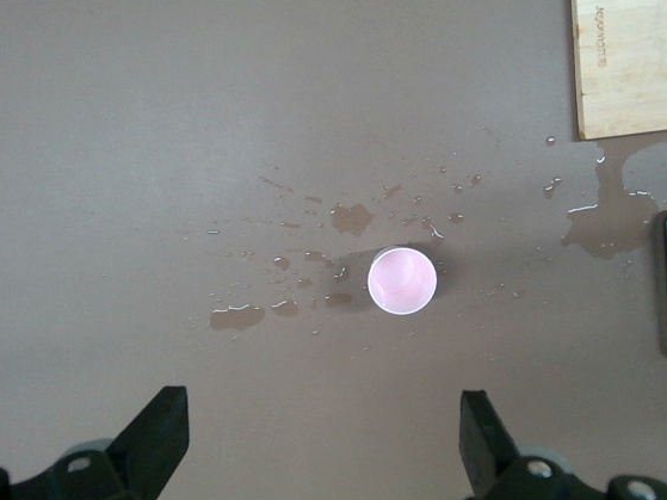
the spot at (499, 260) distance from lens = 0.596 m
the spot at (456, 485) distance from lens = 0.649 m
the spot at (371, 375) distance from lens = 0.626 m
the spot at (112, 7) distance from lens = 0.556 m
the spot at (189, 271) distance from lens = 0.608 m
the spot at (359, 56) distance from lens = 0.558 m
